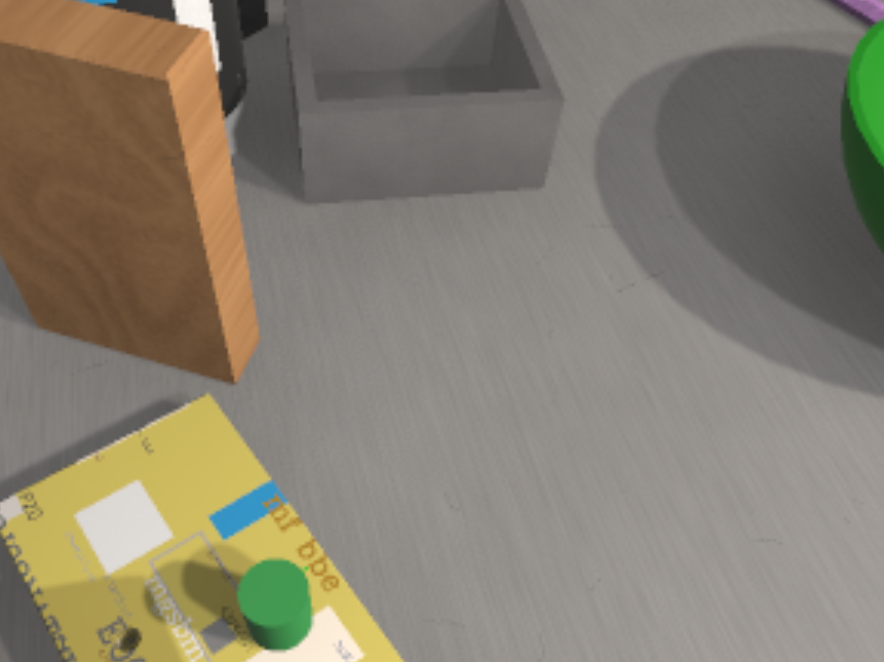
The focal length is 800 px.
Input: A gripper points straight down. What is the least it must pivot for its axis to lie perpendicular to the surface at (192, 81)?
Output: Roughly 89°
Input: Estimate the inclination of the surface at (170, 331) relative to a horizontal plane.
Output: Roughly 90°
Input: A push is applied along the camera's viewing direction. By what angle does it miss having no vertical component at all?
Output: Roughly 50°
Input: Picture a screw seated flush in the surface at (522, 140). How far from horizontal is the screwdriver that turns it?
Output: Roughly 0°
